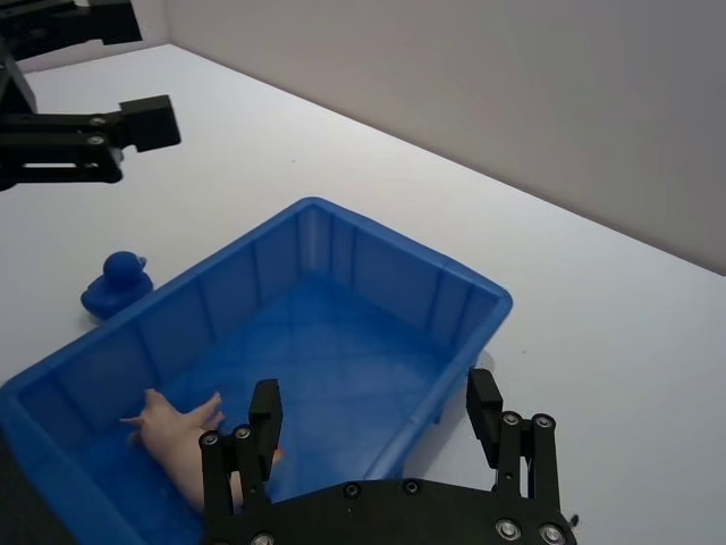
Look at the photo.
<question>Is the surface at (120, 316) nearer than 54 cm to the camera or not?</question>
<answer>yes</answer>
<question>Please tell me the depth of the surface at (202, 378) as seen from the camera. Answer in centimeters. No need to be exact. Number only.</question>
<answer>30</answer>
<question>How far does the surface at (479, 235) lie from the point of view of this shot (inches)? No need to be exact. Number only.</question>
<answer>18</answer>
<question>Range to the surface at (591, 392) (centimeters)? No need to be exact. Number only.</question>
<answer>32</answer>
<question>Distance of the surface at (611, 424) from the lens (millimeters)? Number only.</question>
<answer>305</answer>
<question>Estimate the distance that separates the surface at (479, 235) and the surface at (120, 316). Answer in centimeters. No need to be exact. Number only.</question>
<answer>33</answer>
